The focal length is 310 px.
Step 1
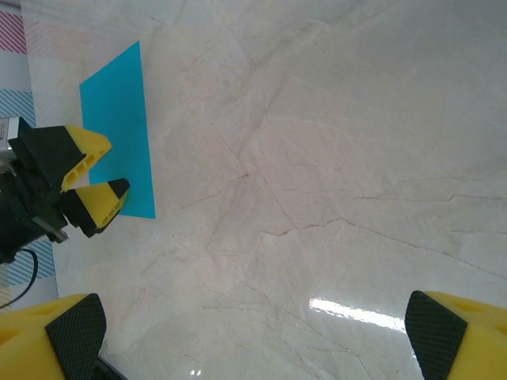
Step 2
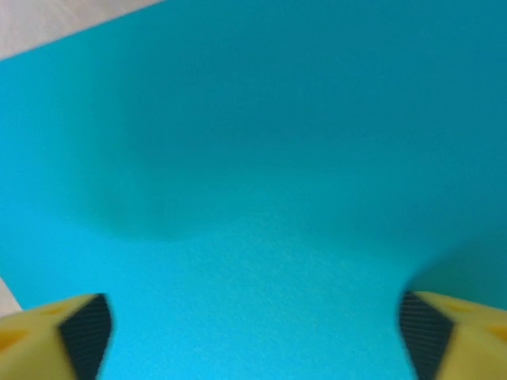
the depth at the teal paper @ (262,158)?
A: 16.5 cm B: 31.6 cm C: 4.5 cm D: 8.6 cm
D
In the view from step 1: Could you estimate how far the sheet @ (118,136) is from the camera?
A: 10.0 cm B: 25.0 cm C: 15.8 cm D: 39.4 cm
D
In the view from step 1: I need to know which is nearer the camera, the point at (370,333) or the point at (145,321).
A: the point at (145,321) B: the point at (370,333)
B
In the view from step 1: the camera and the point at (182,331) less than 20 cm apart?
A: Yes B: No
B
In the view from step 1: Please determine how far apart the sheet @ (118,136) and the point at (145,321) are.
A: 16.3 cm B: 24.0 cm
B
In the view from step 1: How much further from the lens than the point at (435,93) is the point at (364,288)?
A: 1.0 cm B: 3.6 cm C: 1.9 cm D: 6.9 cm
B
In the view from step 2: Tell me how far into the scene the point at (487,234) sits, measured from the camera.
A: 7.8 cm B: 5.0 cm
A
